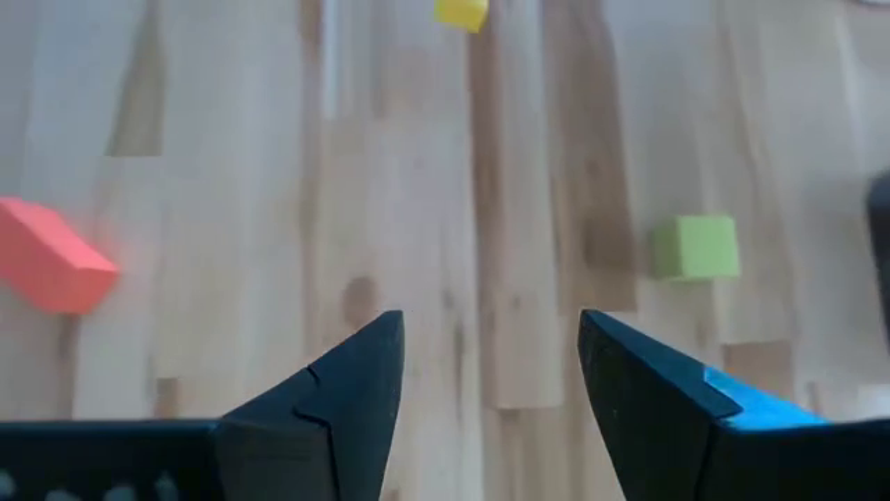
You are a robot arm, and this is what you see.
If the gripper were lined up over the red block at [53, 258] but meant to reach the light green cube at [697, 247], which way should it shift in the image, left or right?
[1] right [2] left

1

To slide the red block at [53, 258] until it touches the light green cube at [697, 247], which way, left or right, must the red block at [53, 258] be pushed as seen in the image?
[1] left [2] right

2

